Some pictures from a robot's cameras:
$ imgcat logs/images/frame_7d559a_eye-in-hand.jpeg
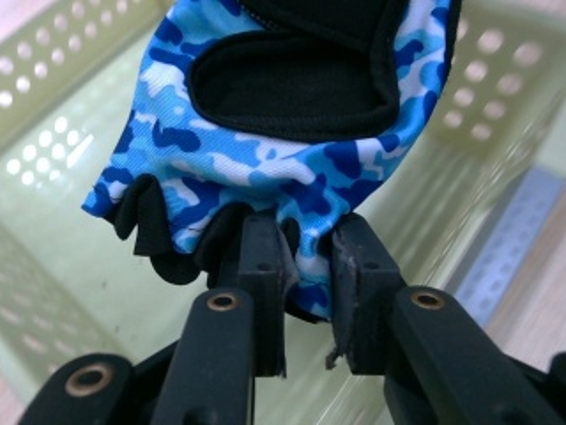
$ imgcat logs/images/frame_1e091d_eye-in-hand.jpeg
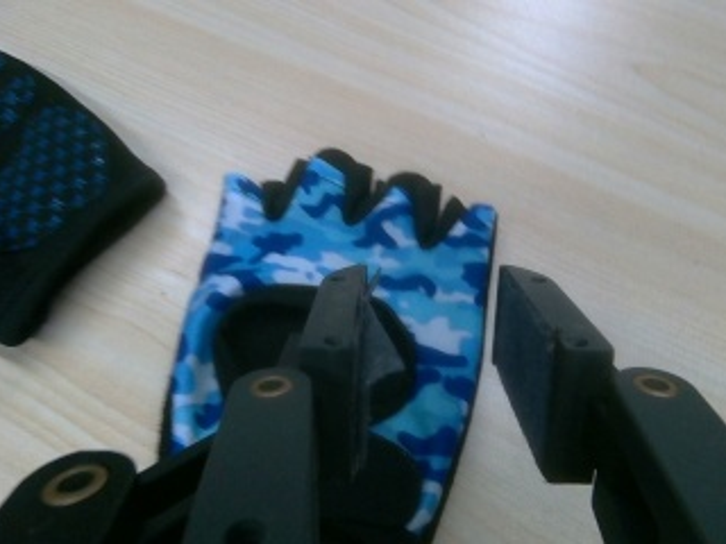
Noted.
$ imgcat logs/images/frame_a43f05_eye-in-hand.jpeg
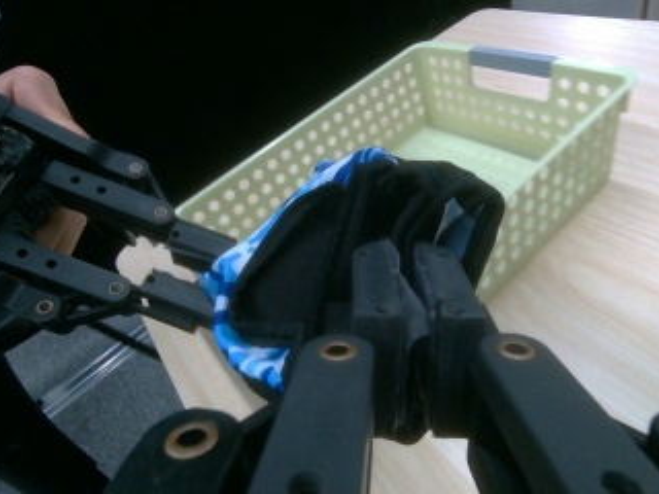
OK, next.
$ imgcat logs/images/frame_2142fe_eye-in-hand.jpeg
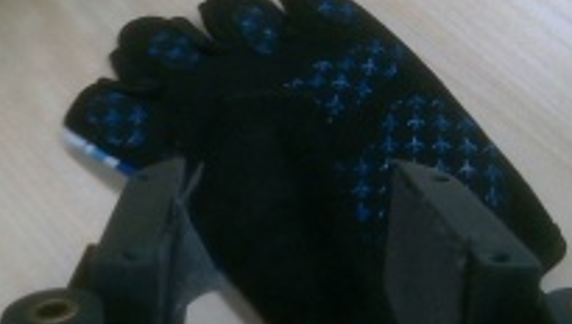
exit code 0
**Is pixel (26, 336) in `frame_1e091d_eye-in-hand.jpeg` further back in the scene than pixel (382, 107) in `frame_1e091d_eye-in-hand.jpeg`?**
no

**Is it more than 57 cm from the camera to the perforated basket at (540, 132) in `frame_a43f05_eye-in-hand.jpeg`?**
no

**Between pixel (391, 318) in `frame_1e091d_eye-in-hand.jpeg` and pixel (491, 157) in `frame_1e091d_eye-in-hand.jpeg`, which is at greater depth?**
I'd go with pixel (491, 157) in `frame_1e091d_eye-in-hand.jpeg`.

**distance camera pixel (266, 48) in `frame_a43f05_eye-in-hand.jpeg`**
Roughly 73.7 cm from the viewpoint.

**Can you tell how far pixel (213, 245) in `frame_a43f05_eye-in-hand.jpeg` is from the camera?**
Roughly 18.0 cm.

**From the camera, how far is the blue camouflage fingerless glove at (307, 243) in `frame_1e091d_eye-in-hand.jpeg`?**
The depth is 15.8 cm.

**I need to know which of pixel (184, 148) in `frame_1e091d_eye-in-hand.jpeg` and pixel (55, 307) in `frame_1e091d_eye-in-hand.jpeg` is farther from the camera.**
Pixel (184, 148) in `frame_1e091d_eye-in-hand.jpeg` is the more distant one.

